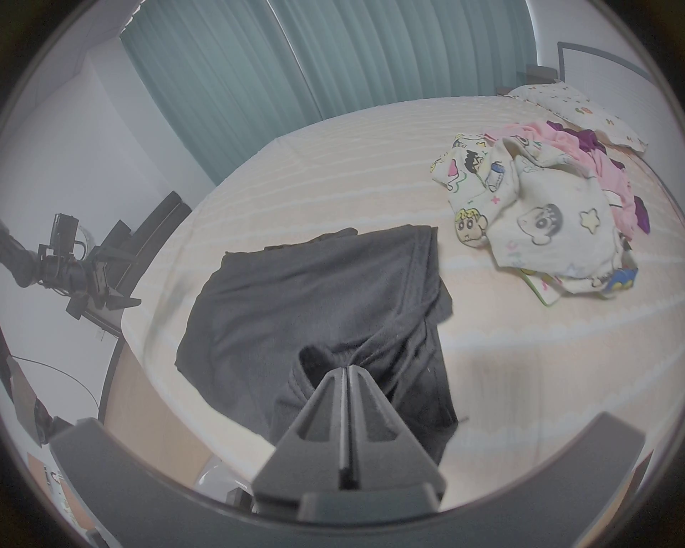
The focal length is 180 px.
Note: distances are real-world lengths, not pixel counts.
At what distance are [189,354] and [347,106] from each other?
167.5 cm

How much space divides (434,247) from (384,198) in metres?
0.148

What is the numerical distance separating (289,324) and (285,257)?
73 millimetres

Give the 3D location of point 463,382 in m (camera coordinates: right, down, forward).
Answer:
(0.089, 0.080, 0.109)

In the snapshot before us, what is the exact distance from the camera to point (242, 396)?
0.131 meters

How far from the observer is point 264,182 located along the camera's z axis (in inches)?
19.37

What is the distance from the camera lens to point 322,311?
0.148 m

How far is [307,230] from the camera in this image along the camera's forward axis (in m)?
0.273

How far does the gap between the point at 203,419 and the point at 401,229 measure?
0.296m

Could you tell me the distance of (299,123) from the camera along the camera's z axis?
1.284 metres

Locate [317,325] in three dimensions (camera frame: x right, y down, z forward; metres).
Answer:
(-0.019, 0.040, 0.142)

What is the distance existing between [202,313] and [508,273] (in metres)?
0.347

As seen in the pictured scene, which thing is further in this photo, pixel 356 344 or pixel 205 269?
pixel 205 269

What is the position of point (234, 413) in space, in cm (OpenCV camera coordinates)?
(-9.4, 12.1, 12.3)

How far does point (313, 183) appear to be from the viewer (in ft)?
1.196

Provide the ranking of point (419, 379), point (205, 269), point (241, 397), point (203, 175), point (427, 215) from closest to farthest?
point (419, 379)
point (241, 397)
point (427, 215)
point (205, 269)
point (203, 175)

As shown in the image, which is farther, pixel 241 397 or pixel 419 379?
pixel 241 397

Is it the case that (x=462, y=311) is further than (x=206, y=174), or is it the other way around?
(x=206, y=174)

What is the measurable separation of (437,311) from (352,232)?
136mm

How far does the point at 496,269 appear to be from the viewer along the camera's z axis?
147 mm

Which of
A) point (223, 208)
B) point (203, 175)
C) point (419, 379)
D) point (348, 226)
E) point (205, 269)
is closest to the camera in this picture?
point (419, 379)

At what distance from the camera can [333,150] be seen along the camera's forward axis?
18.54 inches

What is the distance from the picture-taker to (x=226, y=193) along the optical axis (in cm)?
60.7
